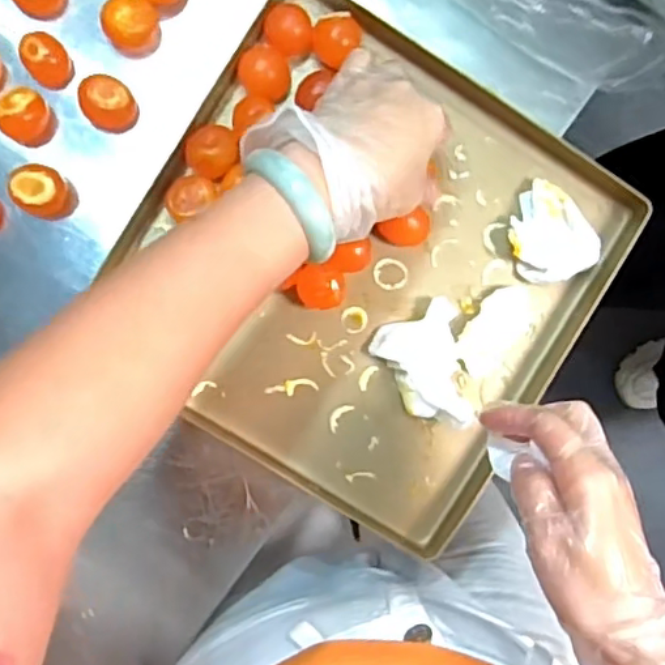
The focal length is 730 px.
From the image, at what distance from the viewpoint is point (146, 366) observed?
0.30 metres

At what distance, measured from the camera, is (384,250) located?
49.7 centimetres

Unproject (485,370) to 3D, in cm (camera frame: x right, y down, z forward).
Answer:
(10.4, 2.6, 49.3)

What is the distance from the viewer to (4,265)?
49.4 centimetres

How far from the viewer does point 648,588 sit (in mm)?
320

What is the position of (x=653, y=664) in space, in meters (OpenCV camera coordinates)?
(0.140, 0.144, 0.305)

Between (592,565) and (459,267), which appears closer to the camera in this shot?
(592,565)

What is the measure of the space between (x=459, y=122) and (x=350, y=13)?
0.323ft

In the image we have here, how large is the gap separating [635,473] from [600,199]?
1.08 metres

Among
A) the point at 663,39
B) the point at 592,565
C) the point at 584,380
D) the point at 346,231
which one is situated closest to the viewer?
the point at 592,565

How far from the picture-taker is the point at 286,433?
0.50 m

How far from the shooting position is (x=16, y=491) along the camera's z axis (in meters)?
0.26

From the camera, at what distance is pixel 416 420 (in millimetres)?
497

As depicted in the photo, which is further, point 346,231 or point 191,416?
point 191,416

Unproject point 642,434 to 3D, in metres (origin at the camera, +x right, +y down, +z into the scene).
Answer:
(0.595, 0.196, 1.376)

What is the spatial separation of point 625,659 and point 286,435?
255 millimetres

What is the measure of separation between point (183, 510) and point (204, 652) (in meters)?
0.09

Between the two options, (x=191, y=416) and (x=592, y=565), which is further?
(x=191, y=416)

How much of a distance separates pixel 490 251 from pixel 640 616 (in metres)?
0.26

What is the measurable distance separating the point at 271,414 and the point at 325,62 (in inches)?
9.20

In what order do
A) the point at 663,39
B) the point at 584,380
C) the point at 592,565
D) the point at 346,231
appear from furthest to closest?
1. the point at 584,380
2. the point at 663,39
3. the point at 346,231
4. the point at 592,565

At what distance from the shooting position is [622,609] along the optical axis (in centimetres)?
31.1

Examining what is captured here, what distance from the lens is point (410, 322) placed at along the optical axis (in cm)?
49.2
